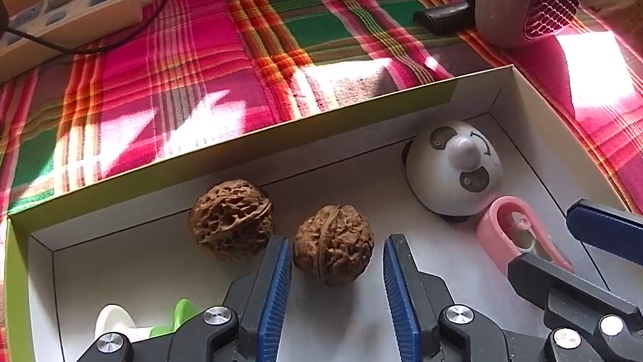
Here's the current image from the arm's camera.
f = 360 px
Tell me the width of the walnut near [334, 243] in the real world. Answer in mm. 27
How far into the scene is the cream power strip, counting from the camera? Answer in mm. 211
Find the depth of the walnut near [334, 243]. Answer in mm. 117
